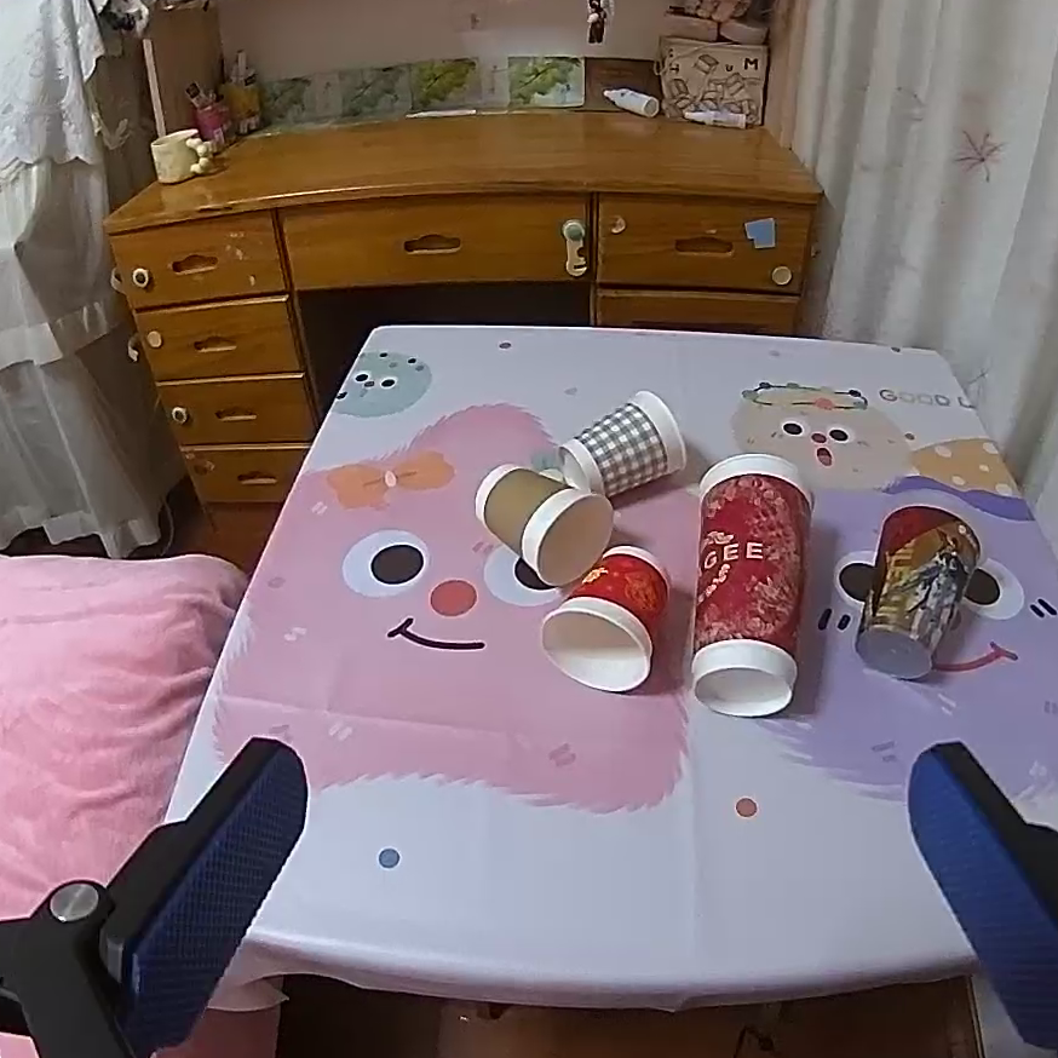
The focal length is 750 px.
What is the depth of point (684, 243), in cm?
129.2
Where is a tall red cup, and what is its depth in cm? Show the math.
Position in the image: (748, 587)
Endpoints: (697, 582), (804, 590)
Size in pixels = √((804 − 697)² + (590 − 582)²) = 107 px
Physical size ≈ 7.8 cm
Depth = focal length × physical size ÷ size in pixels = 750 × 7.8 ÷ 107 = 54.7 cm
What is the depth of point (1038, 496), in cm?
69.7
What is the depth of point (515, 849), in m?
0.43
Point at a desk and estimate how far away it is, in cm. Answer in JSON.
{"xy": [509, 846], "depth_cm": 43.1}
